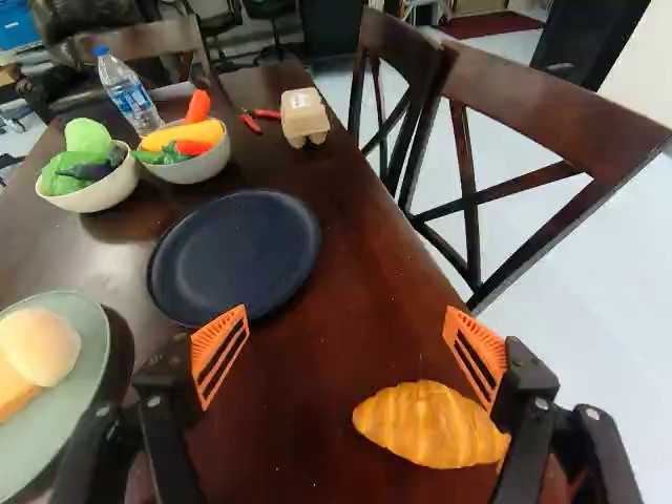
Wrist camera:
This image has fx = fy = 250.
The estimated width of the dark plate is 25 cm.
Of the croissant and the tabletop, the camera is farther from the tabletop.
